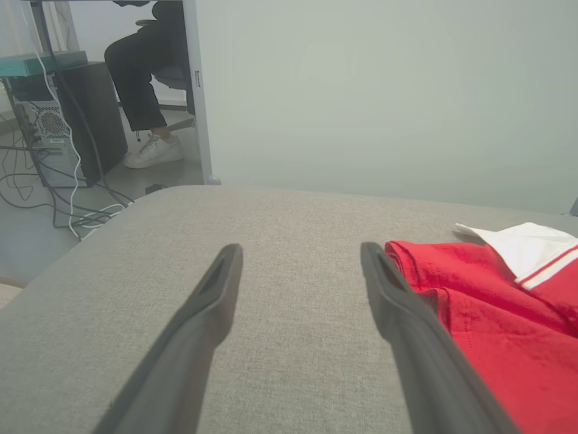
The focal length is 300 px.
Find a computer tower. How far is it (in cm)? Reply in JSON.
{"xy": [89, 85], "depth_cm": 123.0}
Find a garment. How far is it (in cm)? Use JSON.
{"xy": [148, 51], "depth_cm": 138.8}
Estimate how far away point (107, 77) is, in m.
1.366
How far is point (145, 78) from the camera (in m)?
1.432
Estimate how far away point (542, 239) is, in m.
0.317
